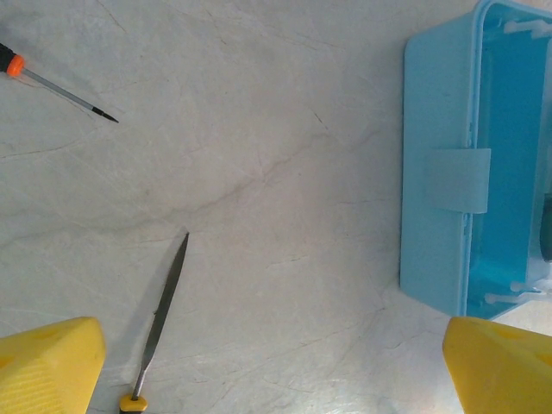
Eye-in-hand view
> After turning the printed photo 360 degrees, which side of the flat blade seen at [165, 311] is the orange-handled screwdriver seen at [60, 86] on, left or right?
left
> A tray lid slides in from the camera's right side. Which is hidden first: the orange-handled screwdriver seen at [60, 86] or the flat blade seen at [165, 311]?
the flat blade
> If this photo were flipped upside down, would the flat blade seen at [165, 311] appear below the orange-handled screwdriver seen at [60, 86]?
no
